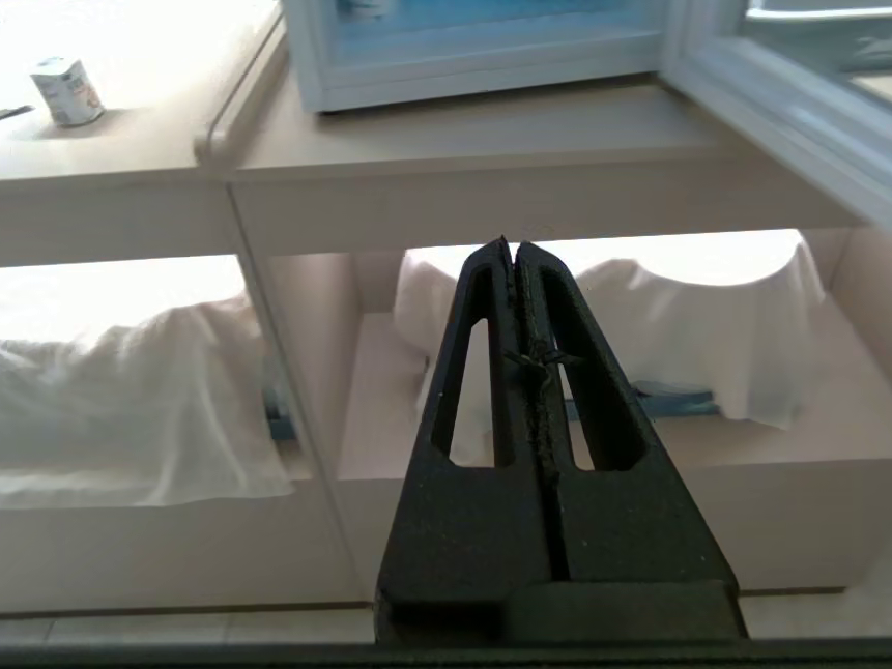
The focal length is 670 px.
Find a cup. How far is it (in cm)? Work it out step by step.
Position in the image: (67, 90)
Opposite edges: (45, 102), (89, 79)
Size in the image = √((89 − 45)² + (102 − 79)²) = 50 px
Actual size ≈ 4.8 cm
Depth = focal length × actual size / size in the image = 670 × 4.8 / 50 = 64.3 cm
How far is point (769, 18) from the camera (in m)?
0.65
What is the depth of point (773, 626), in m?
1.12
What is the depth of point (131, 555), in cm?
105.5
